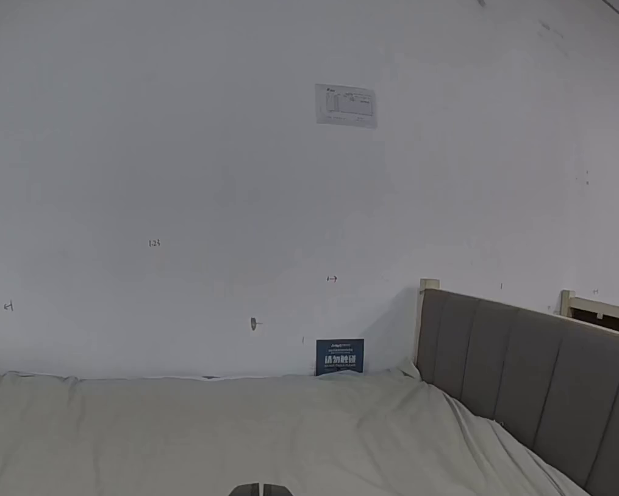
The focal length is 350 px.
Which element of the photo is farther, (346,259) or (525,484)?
(346,259)

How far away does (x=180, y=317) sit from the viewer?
3.613 ft

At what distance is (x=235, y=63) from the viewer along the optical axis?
1169mm

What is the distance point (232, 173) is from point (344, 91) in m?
0.51

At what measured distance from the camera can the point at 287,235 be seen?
117.6 centimetres

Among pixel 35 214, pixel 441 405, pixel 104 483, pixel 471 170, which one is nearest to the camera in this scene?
pixel 104 483

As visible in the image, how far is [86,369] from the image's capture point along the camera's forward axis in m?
1.02

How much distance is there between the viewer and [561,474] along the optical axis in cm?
41.0

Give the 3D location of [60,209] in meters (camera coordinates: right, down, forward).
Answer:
(-0.880, -0.193, 1.043)

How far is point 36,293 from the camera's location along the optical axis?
1.01 meters

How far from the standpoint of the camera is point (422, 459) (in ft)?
1.84

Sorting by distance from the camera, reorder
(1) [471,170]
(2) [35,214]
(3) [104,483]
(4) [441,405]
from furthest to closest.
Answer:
(1) [471,170] → (2) [35,214] → (4) [441,405] → (3) [104,483]

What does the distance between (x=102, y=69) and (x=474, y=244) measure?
1.57 meters

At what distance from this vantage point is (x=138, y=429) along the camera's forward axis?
0.64 metres

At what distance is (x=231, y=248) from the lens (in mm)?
1143

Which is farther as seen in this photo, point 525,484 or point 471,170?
point 471,170

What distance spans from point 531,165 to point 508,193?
0.21m

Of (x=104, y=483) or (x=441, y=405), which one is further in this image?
(x=441, y=405)

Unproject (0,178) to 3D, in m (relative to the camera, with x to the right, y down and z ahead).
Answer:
(-1.175, -0.369, 0.998)

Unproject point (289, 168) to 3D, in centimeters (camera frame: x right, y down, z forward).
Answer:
(-6.4, -27.5, 118.6)

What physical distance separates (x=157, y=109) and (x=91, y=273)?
0.63 metres

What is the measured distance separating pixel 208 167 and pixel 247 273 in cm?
38.9

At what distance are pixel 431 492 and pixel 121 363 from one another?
3.499ft
